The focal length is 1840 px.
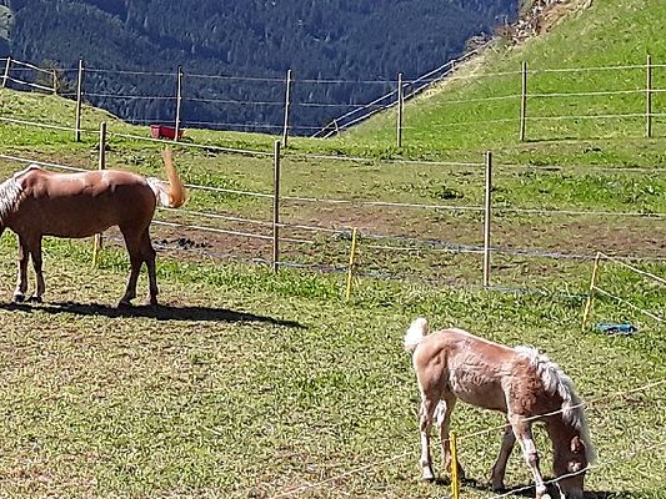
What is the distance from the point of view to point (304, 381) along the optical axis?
56.0 ft

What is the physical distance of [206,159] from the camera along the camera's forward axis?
32.5 meters

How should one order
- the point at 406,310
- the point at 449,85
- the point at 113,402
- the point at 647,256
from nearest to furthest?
the point at 113,402
the point at 406,310
the point at 647,256
the point at 449,85

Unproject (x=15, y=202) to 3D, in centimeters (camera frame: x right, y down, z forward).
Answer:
(-341, -51, 1958)

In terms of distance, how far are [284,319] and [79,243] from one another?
15.8 feet

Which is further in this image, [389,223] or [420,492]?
[389,223]

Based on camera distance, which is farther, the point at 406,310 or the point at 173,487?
the point at 406,310

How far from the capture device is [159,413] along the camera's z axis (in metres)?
15.9

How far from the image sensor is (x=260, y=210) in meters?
27.3

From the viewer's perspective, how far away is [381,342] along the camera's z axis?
62.0ft

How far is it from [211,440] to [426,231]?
11.1m

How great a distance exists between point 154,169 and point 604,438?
16263 mm

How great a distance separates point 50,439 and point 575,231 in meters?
12.6

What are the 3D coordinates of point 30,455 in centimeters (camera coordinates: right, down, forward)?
(-240, 165, 1447)

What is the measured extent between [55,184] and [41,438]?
17.2 ft

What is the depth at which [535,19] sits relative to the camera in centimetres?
4929

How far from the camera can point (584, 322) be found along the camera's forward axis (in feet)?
67.1

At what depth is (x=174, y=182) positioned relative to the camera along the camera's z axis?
63.1ft

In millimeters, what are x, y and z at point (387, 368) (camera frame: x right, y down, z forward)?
(508, 1135, 17742)

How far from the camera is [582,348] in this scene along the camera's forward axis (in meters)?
19.0

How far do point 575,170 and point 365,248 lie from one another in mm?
7649

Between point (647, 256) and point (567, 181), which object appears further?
point (567, 181)

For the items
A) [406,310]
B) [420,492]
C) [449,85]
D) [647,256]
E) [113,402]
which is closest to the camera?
[420,492]
